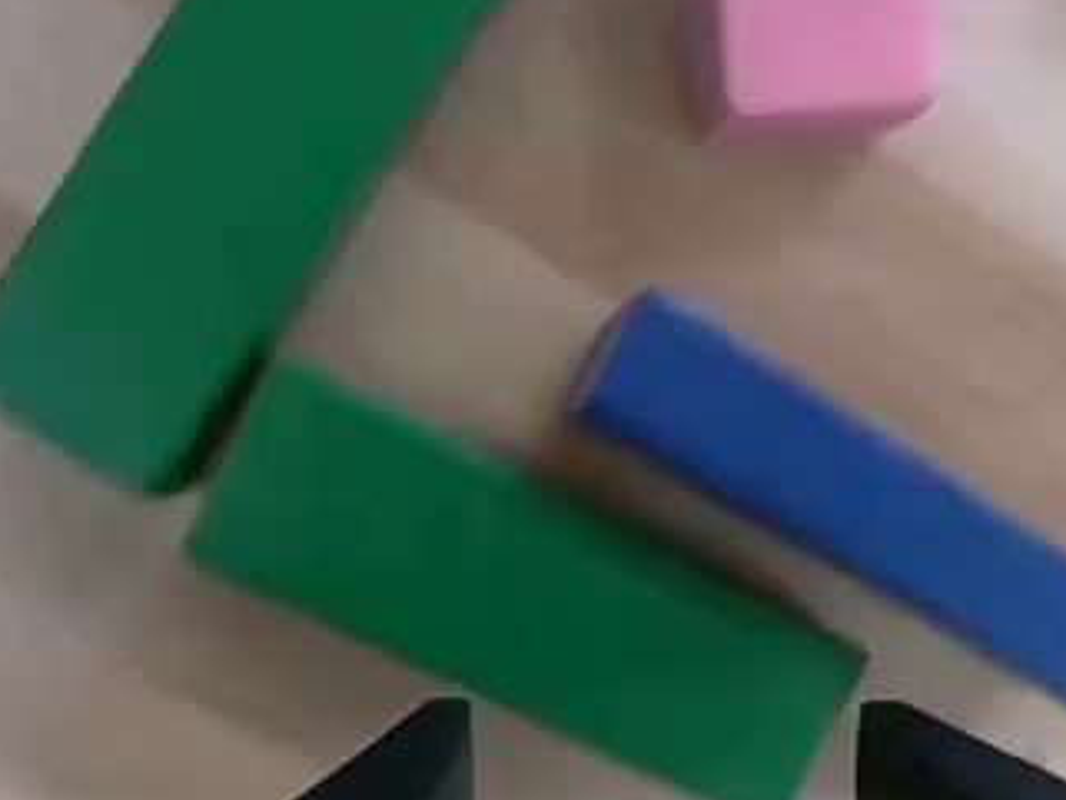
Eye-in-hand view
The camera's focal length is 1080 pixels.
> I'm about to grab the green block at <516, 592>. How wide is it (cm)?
Maybe 2.6 cm.
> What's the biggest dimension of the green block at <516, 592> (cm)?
7.7 cm end to end.
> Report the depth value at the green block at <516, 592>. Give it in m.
Somewhere near 0.125 m.
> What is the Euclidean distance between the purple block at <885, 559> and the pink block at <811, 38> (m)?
The distance is about 0.061 m.
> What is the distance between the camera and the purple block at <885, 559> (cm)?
12.5 cm, roughly.
